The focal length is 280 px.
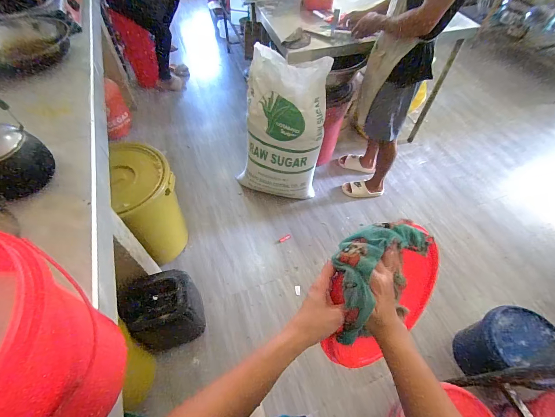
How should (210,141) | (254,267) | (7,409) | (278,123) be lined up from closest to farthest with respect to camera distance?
(7,409) < (278,123) < (254,267) < (210,141)

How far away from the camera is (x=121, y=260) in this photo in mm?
982

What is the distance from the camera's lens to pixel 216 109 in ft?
8.091

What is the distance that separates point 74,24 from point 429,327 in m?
2.200

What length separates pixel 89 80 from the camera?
110.6 centimetres

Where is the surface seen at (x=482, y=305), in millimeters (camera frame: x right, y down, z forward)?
(1070, 506, 1464)

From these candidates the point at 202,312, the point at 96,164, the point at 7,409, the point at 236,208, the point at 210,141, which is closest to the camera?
the point at 7,409

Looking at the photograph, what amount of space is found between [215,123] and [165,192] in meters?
1.290

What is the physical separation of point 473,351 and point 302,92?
52.86 inches

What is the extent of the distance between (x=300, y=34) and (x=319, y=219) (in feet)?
3.386

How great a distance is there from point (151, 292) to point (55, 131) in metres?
0.681

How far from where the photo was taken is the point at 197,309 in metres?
1.216

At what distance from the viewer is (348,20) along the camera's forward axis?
1.495 metres

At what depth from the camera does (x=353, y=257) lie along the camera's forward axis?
39.8 cm

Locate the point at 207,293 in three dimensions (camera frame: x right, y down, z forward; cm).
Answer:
(-36.9, 44.7, 148.5)

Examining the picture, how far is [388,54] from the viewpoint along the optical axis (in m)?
1.290

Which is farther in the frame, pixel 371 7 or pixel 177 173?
pixel 177 173

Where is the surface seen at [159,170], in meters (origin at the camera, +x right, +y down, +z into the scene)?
(-0.530, -0.169, 1.263)

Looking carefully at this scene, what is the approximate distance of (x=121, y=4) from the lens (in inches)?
85.52

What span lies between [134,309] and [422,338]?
1.279m

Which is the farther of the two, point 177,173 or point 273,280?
point 177,173

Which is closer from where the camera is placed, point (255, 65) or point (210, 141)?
point (255, 65)

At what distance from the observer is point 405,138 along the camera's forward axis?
2257mm
